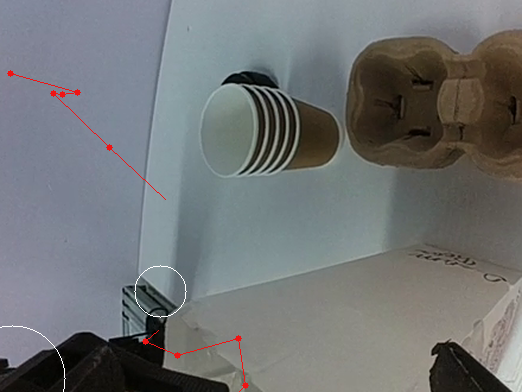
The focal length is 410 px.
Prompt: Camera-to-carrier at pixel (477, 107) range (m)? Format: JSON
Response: {"answer_m": 0.254}

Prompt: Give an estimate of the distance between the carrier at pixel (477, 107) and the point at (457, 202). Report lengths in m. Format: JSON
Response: {"answer_m": 0.123}

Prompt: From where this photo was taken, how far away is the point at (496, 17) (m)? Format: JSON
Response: {"answer_m": 0.309}

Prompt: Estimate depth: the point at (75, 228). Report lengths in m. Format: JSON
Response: {"answer_m": 0.751}

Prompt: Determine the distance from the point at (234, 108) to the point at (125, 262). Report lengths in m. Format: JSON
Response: {"answer_m": 0.582}

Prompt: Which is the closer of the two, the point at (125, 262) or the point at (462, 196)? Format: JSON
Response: {"answer": "point at (462, 196)"}

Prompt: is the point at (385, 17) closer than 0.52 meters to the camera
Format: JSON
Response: {"answer": true}

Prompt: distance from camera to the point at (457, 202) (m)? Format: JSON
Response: {"answer_m": 0.351}

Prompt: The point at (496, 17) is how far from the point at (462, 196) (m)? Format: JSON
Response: {"answer_m": 0.173}

